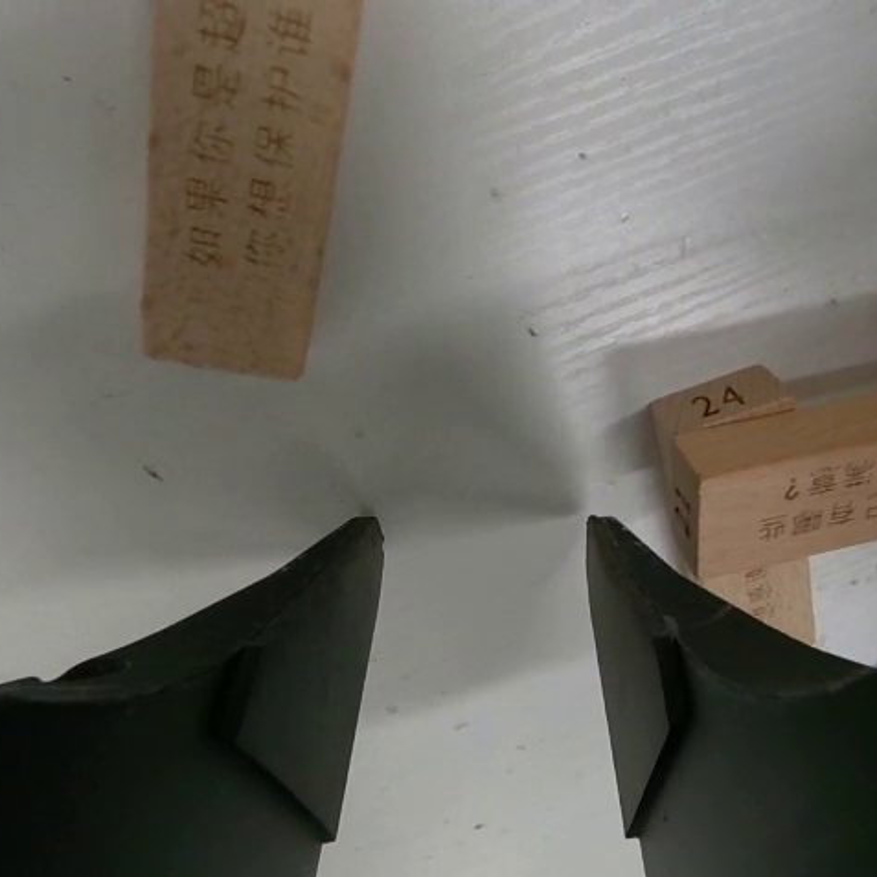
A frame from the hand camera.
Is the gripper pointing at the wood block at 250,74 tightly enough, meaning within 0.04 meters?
No

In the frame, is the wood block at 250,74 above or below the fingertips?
Above

